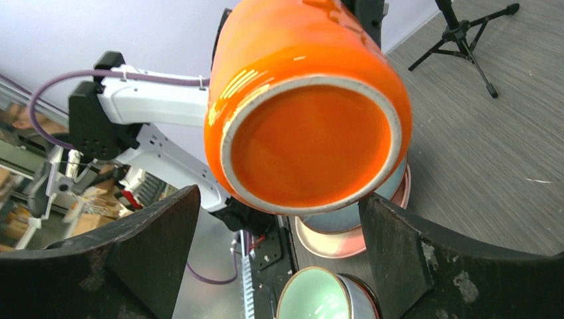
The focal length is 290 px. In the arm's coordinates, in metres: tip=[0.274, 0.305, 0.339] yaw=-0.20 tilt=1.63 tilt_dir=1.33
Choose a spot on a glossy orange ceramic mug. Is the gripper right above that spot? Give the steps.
Glossy orange ceramic mug: at (308, 125)
Going straight down, the gripper lands: below the image
Gap right in the image ≈ 0.043 m
Gap up in the image ≈ -0.010 m, after correcting for the viewing angle (in raw pixels, the point is above the landing spot)
Image right, in the arm's axes = (cos(yaw), sin(yaw)) = (cos(-0.20), sin(-0.20)) = (0.980, -0.199)
Image up, in the arm's axes = (-sin(yaw), cos(yaw)) = (0.199, 0.980)
Move = gap right * image right + gap up * image up = 0.043 * (0.980, -0.199) + (-0.010) * (0.199, 0.980) = (0.040, -0.018) m
Target = tip + move = (0.274, 0.305) + (0.040, -0.018) = (0.314, 0.287) m
Length of the move = sqrt(0.040^2 + (-0.018)^2) = 0.044 m
Lined up (within 0.02 m)? 0.044 >= 0.02, so no
